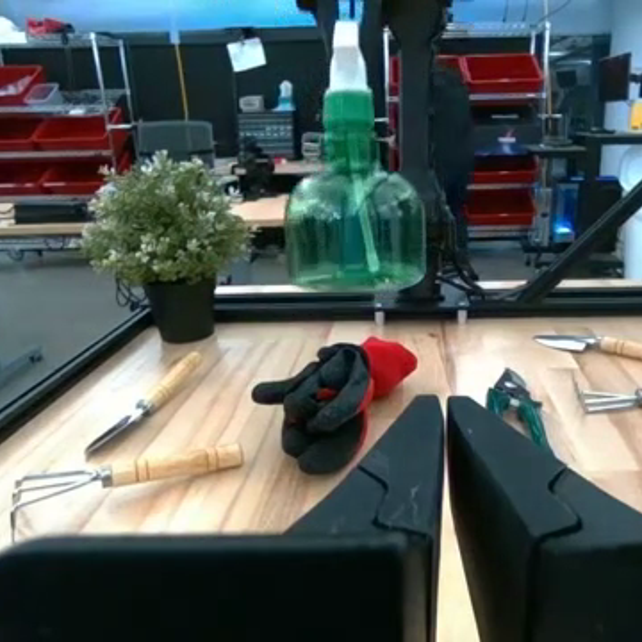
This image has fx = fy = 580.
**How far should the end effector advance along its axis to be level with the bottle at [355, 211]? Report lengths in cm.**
23.5

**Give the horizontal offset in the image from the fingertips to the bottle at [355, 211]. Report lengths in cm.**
3.2 to the left

